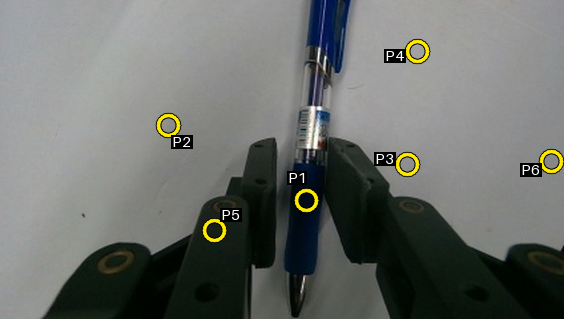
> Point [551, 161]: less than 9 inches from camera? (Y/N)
Y
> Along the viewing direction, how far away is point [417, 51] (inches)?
4.6
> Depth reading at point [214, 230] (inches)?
2.5
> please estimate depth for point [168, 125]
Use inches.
4.6
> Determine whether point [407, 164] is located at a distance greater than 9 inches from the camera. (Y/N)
N
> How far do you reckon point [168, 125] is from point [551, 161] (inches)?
6.0
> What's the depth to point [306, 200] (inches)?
3.8
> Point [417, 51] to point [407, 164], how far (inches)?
1.8
